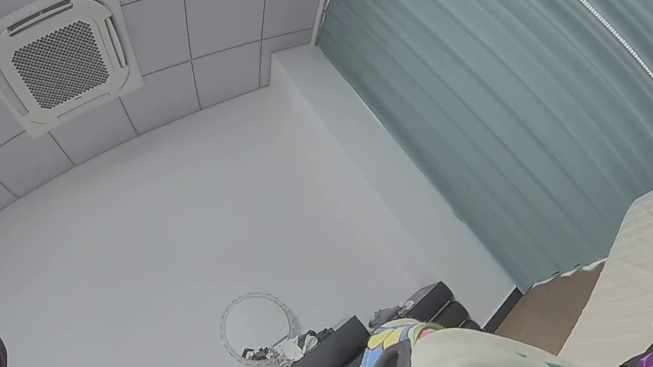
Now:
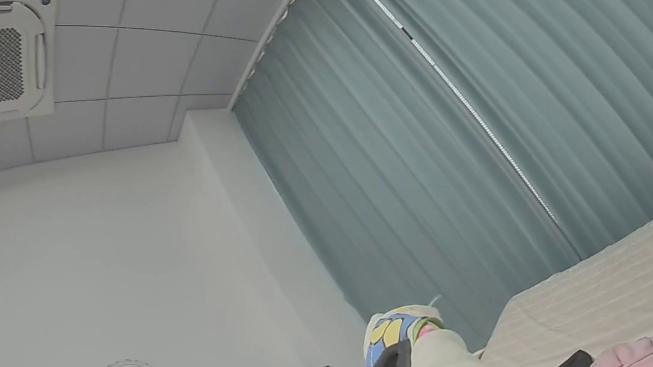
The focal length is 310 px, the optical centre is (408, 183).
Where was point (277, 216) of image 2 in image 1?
[378, 139]
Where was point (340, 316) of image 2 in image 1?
[451, 232]
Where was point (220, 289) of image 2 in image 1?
[332, 216]
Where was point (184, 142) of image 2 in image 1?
[276, 84]
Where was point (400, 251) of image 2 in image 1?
[508, 159]
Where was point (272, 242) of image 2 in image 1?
[376, 165]
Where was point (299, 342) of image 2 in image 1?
[411, 260]
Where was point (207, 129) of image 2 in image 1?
[296, 67]
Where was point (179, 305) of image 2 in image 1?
[295, 236]
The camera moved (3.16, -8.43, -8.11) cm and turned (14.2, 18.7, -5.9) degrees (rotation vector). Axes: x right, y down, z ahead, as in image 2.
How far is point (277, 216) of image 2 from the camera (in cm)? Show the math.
Same point in image 1: (378, 139)
Lens distortion: small
Corrected for the turn = (378, 139) rotated by (-14.2, -18.7, 5.9) degrees = (270, 208)
Parallax in y = 208 - 216 = -8 px, too small to triangulate
Depth ~ 244.2 cm
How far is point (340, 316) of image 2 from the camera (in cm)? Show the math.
Same point in image 1: (451, 232)
Lens distortion: too large to triangulate
Depth ~ 228.8 cm
